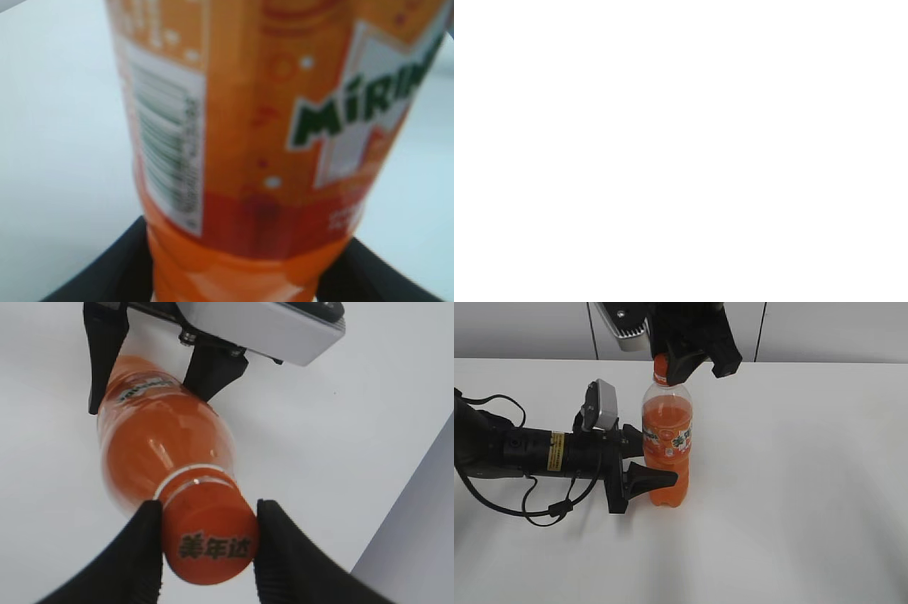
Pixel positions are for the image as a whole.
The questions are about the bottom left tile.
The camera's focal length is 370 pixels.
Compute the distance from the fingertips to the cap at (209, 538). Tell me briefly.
I'd put it at 0.017 meters.

